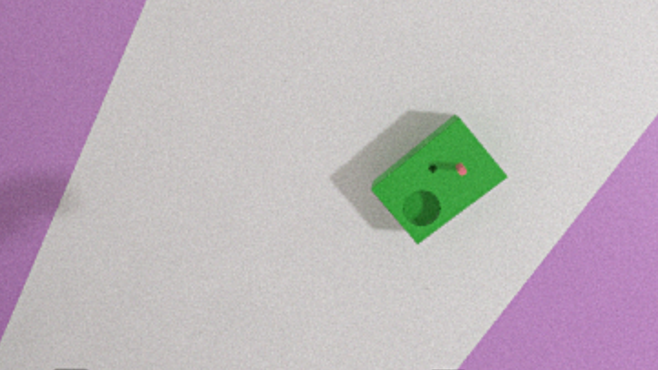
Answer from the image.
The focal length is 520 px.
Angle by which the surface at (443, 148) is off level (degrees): 1
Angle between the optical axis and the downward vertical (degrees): 14
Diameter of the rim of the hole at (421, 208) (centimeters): 2.2
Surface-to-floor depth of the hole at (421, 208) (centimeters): 1.0
